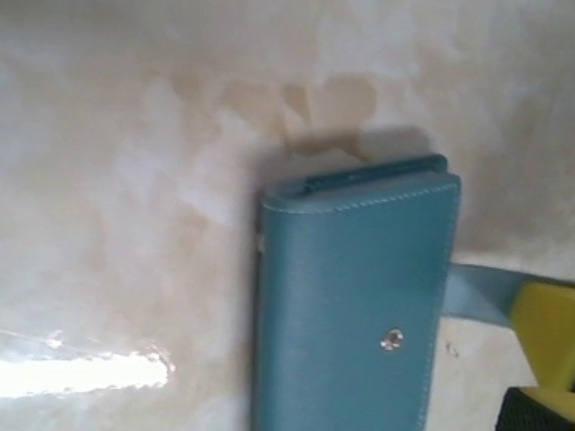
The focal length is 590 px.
distance from camera to the thin strap located at (x=476, y=289)?
22.1 centimetres
Okay, the point at (x=536, y=180) versus the card holder located at (x=352, y=335): which one's closer to the camera?
the card holder located at (x=352, y=335)
Which has the lower depth value, the point at (x=273, y=138) or the point at (x=51, y=307)?
the point at (x=51, y=307)
How far does the camera sit from the point at (x=197, y=427)?
18.2 centimetres
Which sits further from the lens, the point at (x=332, y=379) or the point at (x=404, y=427)?
the point at (x=404, y=427)
What's the camera depth reading for the point at (x=445, y=56)?
21.2 centimetres
Now find how far the card holder located at (x=352, y=335) is from the point at (x=197, y=427).
5.5 centimetres
